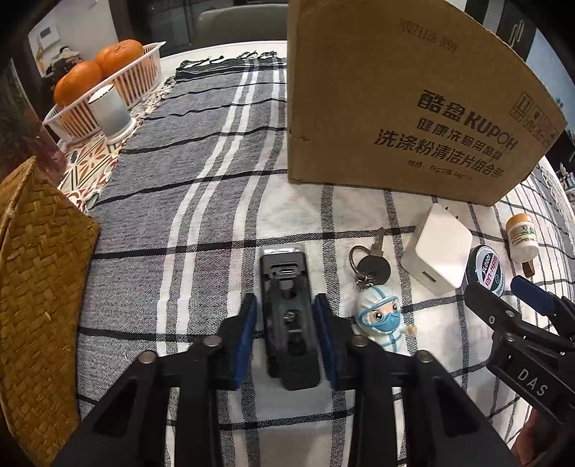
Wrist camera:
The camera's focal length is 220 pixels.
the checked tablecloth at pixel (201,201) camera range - 15.4 cm.
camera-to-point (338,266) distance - 13.6 cm.
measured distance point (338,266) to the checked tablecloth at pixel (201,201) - 10.8 cm.
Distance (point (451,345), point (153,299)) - 20.7 cm.
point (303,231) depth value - 14.5 cm.
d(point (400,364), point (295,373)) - 4.9 cm.
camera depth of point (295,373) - 9.3 cm.
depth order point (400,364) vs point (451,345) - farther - Point (451,345).
